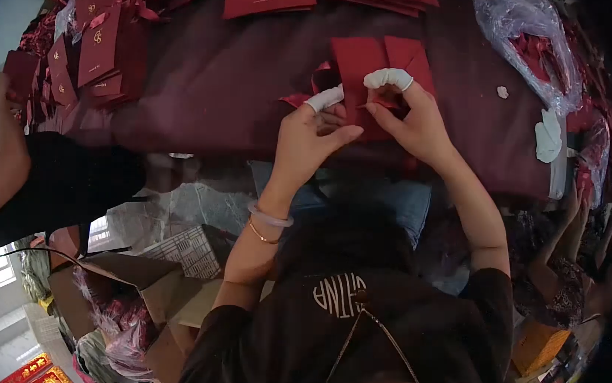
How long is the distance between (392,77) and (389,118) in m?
0.048

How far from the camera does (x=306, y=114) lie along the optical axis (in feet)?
0.806

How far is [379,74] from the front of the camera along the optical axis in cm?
20.5

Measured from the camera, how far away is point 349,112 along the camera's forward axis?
0.257 meters

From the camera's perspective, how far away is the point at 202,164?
101.9 cm

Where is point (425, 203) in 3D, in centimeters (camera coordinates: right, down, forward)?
(31.1, 3.0, 53.2)

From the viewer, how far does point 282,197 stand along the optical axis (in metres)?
0.279

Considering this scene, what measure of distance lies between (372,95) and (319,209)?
32.7 cm

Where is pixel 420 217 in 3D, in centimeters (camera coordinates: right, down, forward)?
(29.3, 6.4, 52.4)

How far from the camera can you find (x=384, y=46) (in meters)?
0.242

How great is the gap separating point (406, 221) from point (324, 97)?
393 millimetres

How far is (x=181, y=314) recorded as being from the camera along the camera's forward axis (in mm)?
576

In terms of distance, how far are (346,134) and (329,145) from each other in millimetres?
24

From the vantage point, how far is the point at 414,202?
526 mm

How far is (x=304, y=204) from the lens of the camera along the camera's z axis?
1.754 feet

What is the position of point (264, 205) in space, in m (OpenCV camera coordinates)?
(-0.051, 0.017, 0.275)
